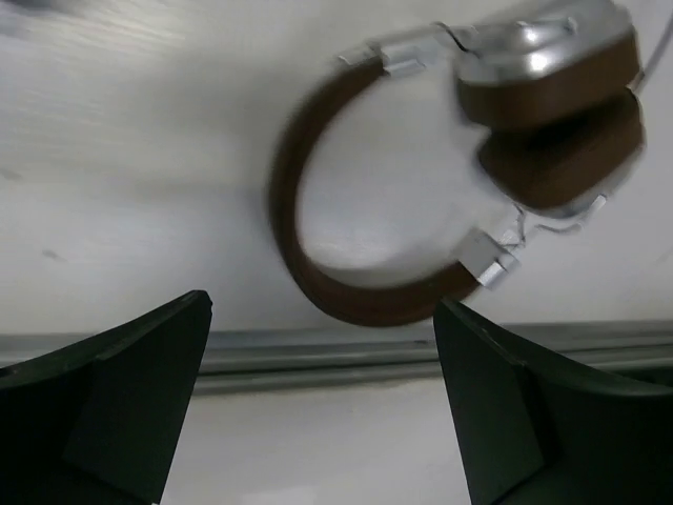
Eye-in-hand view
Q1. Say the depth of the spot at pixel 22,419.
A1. 63 millimetres

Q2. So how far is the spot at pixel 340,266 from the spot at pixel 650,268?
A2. 294 millimetres

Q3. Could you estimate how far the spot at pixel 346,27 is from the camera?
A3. 203 millimetres

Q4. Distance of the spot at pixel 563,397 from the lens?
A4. 65 millimetres

